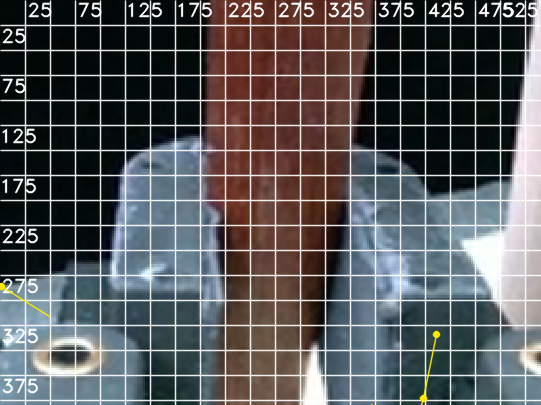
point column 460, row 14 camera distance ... 52.1 in.
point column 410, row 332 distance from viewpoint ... 3.0 in.
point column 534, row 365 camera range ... 2.9 in.
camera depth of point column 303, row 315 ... 3.7 in.
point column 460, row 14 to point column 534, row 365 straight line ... 51.5 in.
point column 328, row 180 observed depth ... 3.5 in.
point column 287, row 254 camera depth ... 3.5 in.
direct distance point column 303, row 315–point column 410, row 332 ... 0.8 in.
